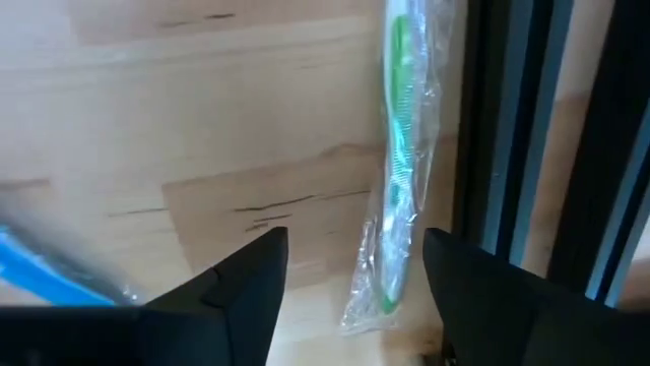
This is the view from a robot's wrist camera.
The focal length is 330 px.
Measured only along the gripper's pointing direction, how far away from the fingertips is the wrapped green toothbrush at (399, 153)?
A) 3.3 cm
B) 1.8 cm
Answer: B
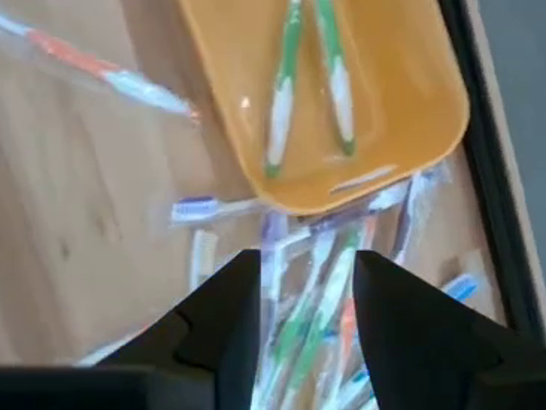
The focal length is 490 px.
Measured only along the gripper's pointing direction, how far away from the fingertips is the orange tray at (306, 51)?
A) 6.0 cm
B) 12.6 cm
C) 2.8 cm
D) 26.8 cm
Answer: D
